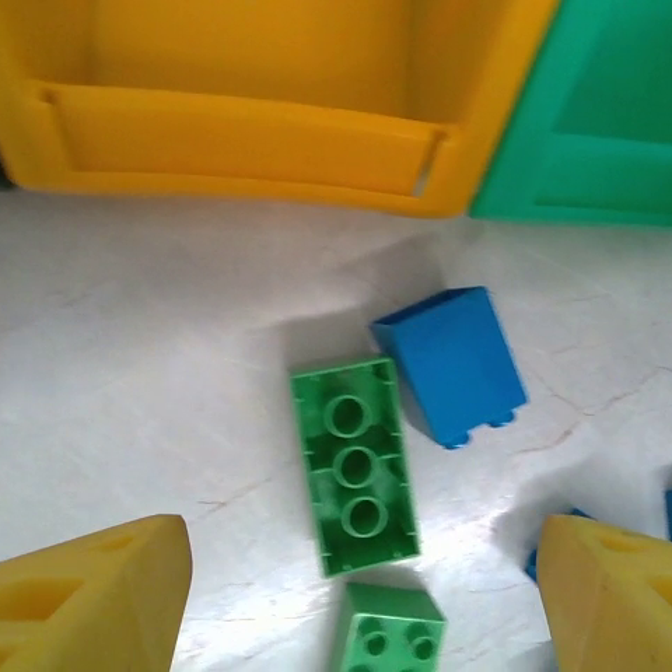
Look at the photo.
If the wrist camera were aimed at the blue lego at 447,346, which way should it pan to aim at the green brick at 345,405, left or right?
Left
If the green brick at 345,405 got shoved away from the blue lego at 447,346, would it move to the right from the camera's view?
No
